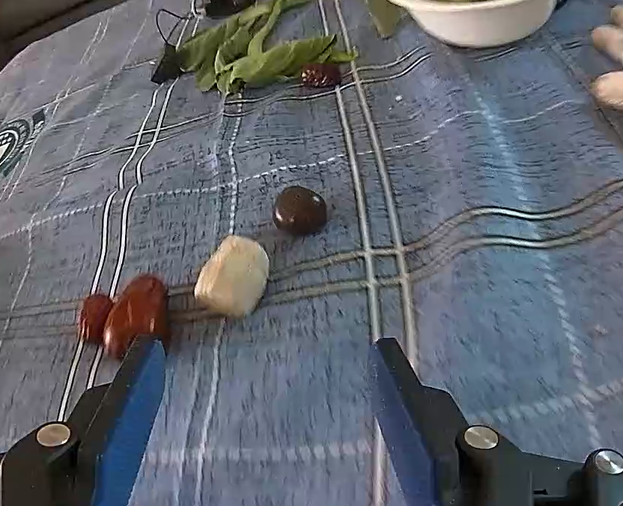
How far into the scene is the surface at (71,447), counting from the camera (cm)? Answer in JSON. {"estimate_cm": 6.9}
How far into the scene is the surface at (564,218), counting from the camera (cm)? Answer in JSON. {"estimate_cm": 19.2}
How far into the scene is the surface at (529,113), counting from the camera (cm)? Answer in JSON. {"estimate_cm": 23.5}
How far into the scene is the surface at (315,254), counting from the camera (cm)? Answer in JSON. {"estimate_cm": 22.1}
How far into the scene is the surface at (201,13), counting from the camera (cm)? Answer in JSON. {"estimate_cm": 45.2}
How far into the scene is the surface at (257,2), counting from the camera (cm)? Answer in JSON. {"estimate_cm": 43.1}
